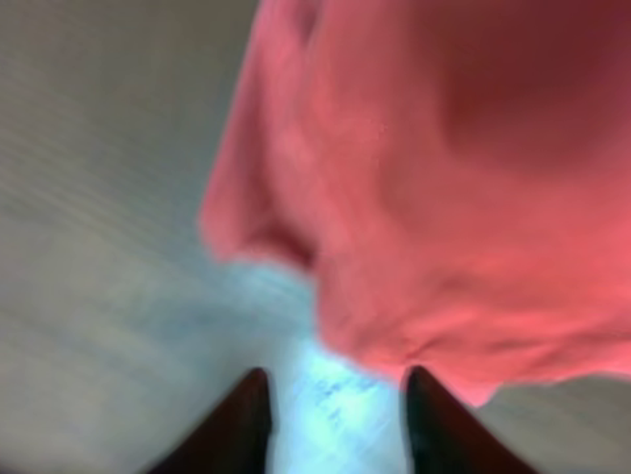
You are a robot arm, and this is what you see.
Input: Range to the spot at 182,82?
Output: 189 millimetres.
Input: Range to the spot at 504,212?
Output: 150 millimetres.
Input: Range to the spot at 201,108?
Output: 192 millimetres.
Input: Range to the spot at 3,369?
Output: 266 millimetres.
Input: Range to the spot at 537,62?
Output: 138 millimetres.
